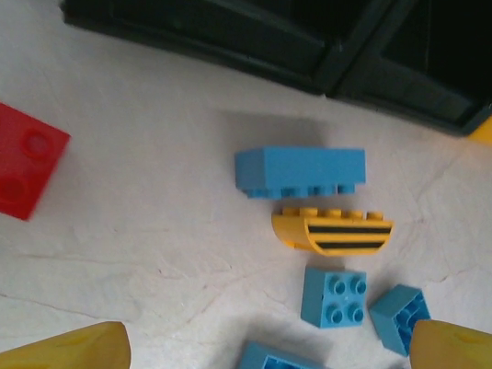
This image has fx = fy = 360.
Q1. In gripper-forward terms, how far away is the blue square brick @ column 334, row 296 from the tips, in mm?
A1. 91 millimeters forward.

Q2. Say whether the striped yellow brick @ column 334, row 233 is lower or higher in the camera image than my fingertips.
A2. In the camera image, the striped yellow brick @ column 334, row 233 appears higher than the fingertips.

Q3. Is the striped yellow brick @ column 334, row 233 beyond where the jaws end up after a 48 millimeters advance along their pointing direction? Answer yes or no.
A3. Yes

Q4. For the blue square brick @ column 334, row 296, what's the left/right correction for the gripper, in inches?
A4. Estimate: 1.5 inches right.

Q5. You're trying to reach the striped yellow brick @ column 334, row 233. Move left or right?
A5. Should be right.

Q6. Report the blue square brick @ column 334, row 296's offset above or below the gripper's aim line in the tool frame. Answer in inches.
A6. In gripper coordinates, the vertical correction needed to align with the blue square brick @ column 334, row 296 is 2.5 inches down.

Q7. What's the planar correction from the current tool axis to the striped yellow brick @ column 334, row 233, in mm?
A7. It's 34 millimeters right and 22 millimeters down in the gripper's frame.

